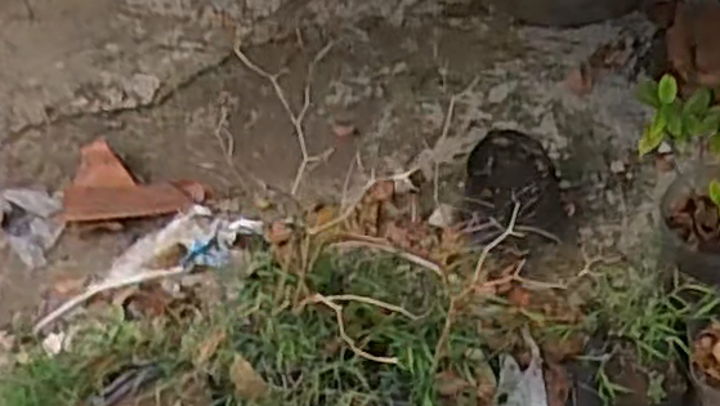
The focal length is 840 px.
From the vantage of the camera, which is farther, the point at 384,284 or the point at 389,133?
the point at 389,133

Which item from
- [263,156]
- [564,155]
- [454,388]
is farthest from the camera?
[263,156]

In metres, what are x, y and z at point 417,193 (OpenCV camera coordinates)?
(0.137, -0.019, 1.909)

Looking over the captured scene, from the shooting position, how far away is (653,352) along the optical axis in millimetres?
1305

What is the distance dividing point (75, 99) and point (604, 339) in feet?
5.126

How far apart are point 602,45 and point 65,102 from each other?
1.376 meters

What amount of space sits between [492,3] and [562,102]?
45.6 cm

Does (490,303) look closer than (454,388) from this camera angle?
No

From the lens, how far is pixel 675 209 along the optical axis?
1.447 m

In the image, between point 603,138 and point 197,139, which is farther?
point 197,139

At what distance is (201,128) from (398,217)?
61.8 centimetres

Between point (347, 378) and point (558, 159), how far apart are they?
850mm

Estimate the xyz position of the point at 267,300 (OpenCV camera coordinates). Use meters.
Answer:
(-0.132, 0.150, 1.314)

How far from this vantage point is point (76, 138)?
2263 millimetres

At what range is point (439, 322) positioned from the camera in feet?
4.337

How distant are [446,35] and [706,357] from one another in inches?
50.60

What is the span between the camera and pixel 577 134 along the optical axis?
76.24 inches

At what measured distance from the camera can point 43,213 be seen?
80.27 inches

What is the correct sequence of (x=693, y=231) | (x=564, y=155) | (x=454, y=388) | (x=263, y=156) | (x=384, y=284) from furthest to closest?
1. (x=263, y=156)
2. (x=564, y=155)
3. (x=384, y=284)
4. (x=693, y=231)
5. (x=454, y=388)

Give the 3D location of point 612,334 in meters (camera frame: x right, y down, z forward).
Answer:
(0.423, 0.220, 1.351)

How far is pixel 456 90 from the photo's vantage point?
211.7cm

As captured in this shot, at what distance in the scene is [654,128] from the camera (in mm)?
1253

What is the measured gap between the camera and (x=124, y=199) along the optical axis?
2022 mm
